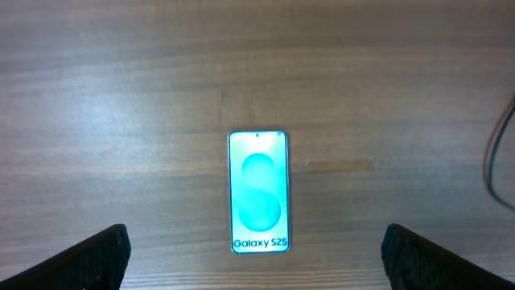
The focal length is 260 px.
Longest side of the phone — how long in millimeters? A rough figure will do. Roughly 149 millimetres.
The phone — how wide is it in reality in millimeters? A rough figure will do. Around 72 millimetres across.
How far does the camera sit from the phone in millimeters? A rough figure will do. 319 millimetres, roughly.
